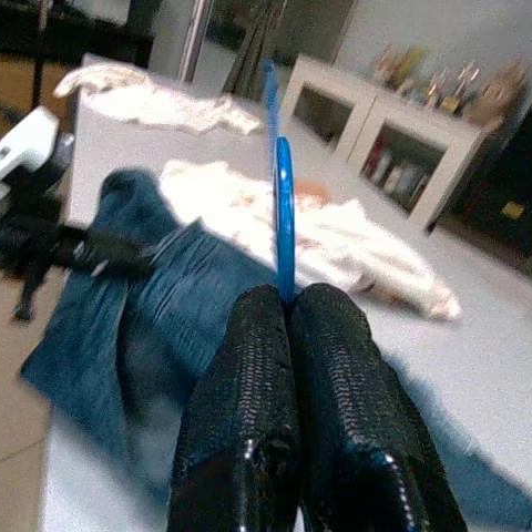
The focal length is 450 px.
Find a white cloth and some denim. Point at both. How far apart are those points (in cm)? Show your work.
White cloth: pixel (119, 91), depth: about 100.1 cm
Denim: pixel (123, 354), depth: about 31.1 cm
Offset across the image: about 49.7 cm
Depth offset = 100.1 - 31.1 = 69.0 cm
Total distance = sqrt(offset across the image^2 + depth offset^2) = sqrt(49.7^2 + 69.0^2) = 85.0 cm
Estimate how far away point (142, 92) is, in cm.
104.4
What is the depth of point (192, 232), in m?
0.350
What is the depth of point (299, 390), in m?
0.067
